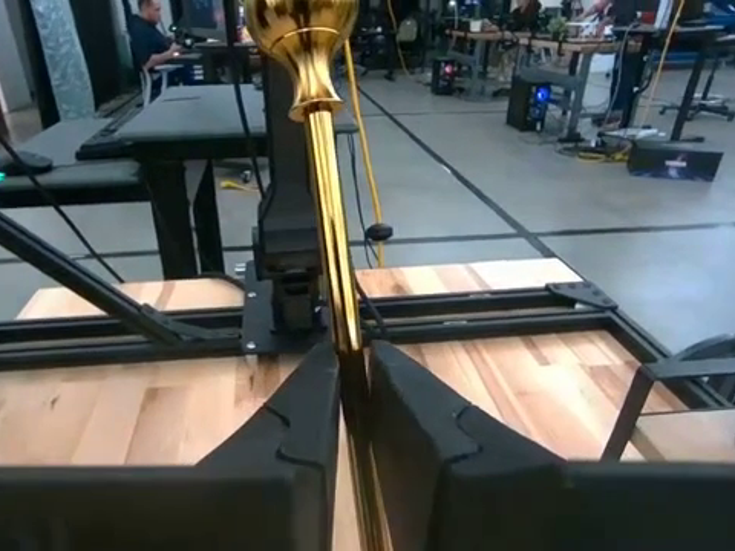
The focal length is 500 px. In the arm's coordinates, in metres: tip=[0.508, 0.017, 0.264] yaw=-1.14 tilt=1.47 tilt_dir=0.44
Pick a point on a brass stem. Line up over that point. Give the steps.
Brass stem: pixel (319, 124)
Going straight down, the gripper lands at: (355, 362)
Error right in the image ≈ -0.007 m
Error up in the image ≈ 0.021 m
Image right, in the arm's axes = (cos(yaw), sin(yaw)) = (cos(-1.14), sin(-1.14)) = (0.418, -0.909)
Image up, in the arm's axes = (-sin(yaw), cos(yaw)) = (0.909, 0.418)
Move = error right * image right + error up * image up = -0.007 * (0.418, -0.909) + 0.021 * (0.909, 0.418) = (0.016, 0.015) m
Target = tip + move = (0.508, 0.017) + (0.016, 0.015) = (0.524, 0.032) m
Distance to move = sqrt(0.016^2 + 0.015^2) = 0.022 m
Already lined up (within 0.02 m)? 0.022 >= 0.02, so no
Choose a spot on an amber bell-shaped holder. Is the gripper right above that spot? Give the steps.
Amber bell-shaped holder: pixel (299, 29)
Going straight down, the gripper lands at: (355, 362)
Error right in the image ≈ -0.011 m
Error up in the image ≈ 0.027 m
Image right, in the arm's axes = (cos(yaw), sin(yaw)) = (cos(-1.14), sin(-1.14)) = (0.418, -0.909)
Image up, in the arm's axes = (-sin(yaw), cos(yaw)) = (0.909, 0.418)
Move = error right * image right + error up * image up = -0.011 * (0.418, -0.909) + 0.027 * (0.909, 0.418) = (0.020, 0.021) m
Target = tip + move = (0.508, 0.017) + (0.020, 0.021) = (0.528, 0.038) m
Distance to move = sqrt(0.020^2 + 0.021^2) = 0.029 m
Lined up (within 0.02 m)? 0.029 >= 0.02, so no
